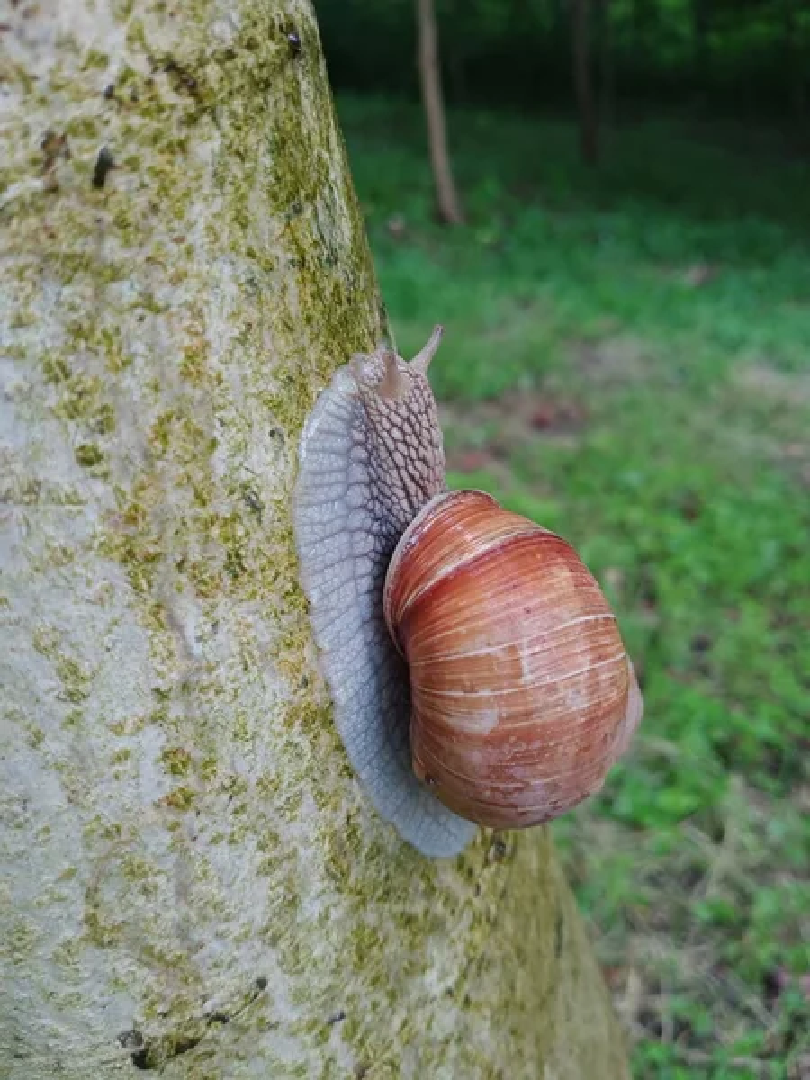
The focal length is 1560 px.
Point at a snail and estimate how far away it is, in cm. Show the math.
Location: (449, 625)
Edge pixels: (337, 373), (539, 823)
Size in the image = √((539 - 337)² + (823 - 373)²) = 493 px
Physical size ≈ 5.8 cm
Distance = focal length · physical size / size in the image = 1560 · 5.8 / 493 = 18.4 cm
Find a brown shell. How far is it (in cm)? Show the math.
Location: (504, 665)
Edge pixels: (454, 492), (551, 816)
Size in the image = √((551 - 454)² + (816 - 492)²) = 338 px
Physical size ≈ 4.0 cm
Distance = focal length · physical size / size in the image = 1560 · 4.0 / 338 = 18.5 cm
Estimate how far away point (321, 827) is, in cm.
17.8
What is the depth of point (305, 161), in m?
0.175
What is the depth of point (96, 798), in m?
0.162
